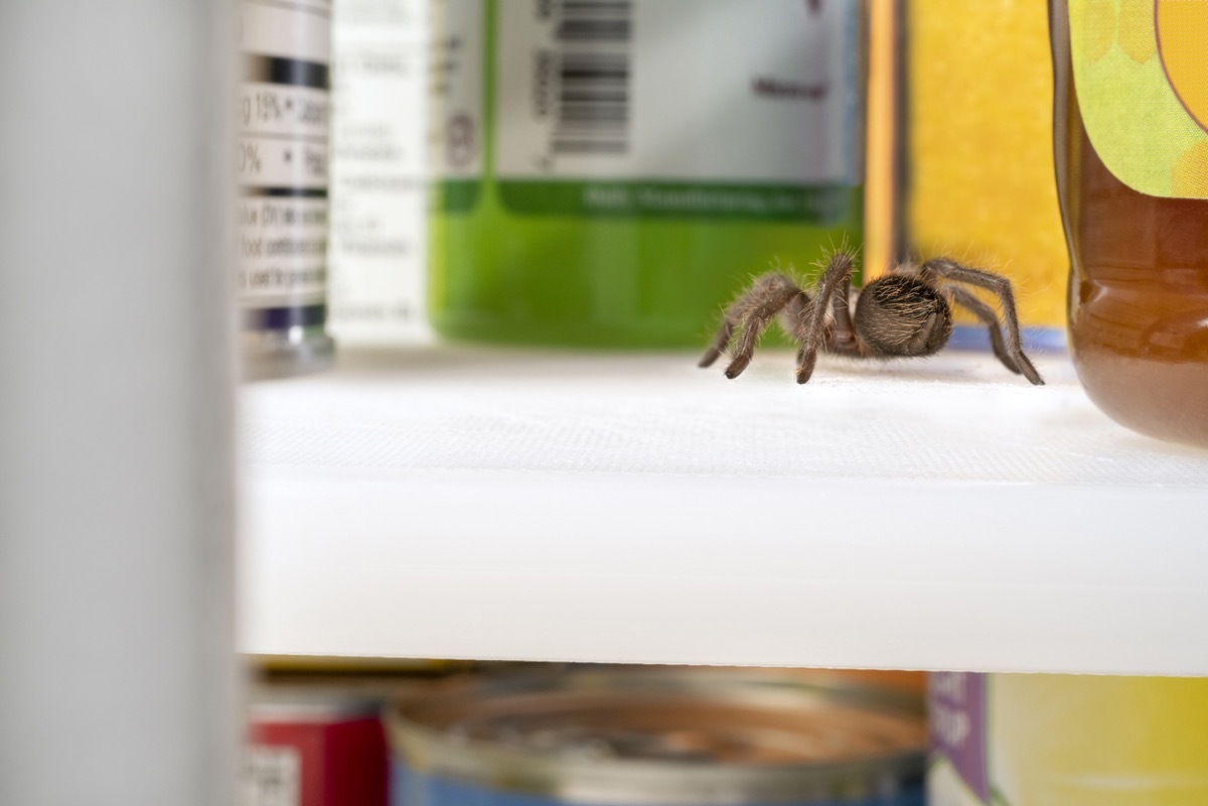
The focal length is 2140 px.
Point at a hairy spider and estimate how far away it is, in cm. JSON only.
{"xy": [872, 316], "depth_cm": 34.8}
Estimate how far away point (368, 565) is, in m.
0.270
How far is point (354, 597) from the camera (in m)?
0.269
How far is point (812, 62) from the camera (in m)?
0.410
